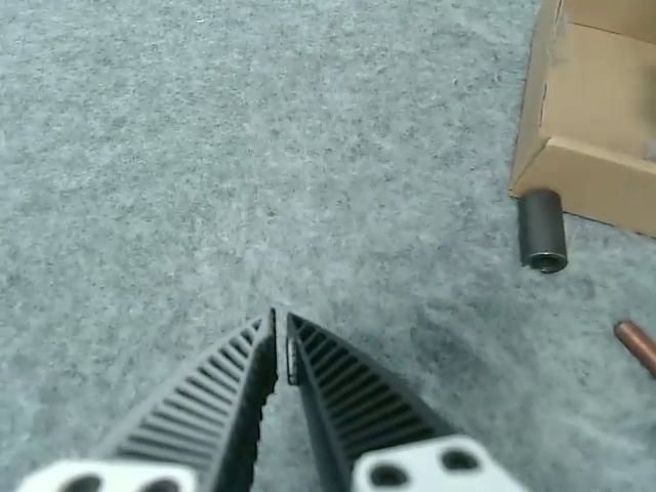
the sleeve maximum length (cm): 4.0
